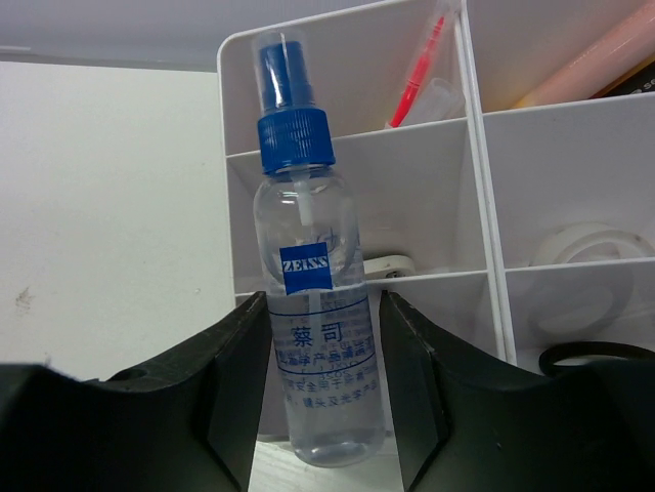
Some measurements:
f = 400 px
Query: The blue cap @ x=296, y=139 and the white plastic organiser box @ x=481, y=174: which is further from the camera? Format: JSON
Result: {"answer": "white plastic organiser box"}
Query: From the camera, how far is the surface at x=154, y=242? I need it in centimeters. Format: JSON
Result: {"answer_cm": 29.8}
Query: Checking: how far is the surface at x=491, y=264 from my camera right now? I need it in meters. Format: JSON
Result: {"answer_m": 0.135}
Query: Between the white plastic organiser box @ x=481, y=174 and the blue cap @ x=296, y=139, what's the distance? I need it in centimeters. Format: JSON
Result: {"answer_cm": 6.7}
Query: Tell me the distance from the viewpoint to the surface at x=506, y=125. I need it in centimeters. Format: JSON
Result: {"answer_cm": 14.4}
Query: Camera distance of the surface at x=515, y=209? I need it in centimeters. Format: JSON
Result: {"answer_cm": 18.5}
